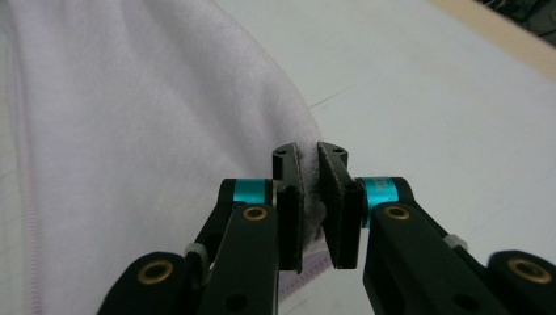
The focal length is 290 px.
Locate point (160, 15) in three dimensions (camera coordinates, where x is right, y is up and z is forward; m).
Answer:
(-0.088, 0.107, 0.214)

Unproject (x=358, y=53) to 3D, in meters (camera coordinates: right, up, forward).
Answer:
(0.072, 0.093, 0.254)

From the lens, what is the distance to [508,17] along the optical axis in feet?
4.134

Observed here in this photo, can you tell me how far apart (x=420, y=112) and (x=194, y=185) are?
6.90 inches

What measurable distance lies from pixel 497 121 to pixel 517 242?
0.093 meters

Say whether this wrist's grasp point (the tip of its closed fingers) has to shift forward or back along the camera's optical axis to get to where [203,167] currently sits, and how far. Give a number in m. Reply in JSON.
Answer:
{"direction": "forward", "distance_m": 0.069}

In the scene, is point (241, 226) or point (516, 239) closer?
point (241, 226)

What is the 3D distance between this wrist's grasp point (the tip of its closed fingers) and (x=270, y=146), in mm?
52

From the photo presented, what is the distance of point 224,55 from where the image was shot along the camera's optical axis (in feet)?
0.588

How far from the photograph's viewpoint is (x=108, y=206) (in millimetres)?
186

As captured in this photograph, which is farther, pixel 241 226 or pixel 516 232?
pixel 516 232

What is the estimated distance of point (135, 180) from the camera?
0.191 meters

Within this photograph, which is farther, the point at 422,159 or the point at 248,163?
the point at 422,159

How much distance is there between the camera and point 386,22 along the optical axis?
0.277 metres

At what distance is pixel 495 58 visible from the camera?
249 mm

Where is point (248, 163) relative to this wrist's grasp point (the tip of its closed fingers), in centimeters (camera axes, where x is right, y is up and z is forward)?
(-2.6, 0.3, 6.0)

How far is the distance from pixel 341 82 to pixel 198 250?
0.203 meters

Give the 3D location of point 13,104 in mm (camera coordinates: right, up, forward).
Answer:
(-218, 44, 234)

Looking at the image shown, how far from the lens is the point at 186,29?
0.650ft

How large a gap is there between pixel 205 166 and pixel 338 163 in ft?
0.363

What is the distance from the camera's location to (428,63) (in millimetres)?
247

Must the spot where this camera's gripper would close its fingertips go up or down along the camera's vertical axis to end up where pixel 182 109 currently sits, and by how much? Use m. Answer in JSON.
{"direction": "up", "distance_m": 0.040}

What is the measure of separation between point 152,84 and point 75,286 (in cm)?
14.0

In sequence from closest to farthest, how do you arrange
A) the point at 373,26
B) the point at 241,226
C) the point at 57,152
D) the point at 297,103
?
1. the point at 241,226
2. the point at 297,103
3. the point at 57,152
4. the point at 373,26

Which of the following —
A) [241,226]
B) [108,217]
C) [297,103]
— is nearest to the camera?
[241,226]

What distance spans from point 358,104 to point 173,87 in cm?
13.9

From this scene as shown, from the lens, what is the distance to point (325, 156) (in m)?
0.100
